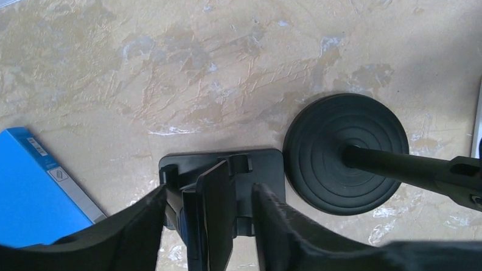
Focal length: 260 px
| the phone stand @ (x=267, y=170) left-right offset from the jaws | 44 millimetres to the right |
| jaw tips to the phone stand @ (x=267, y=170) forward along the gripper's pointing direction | 63 millimetres |
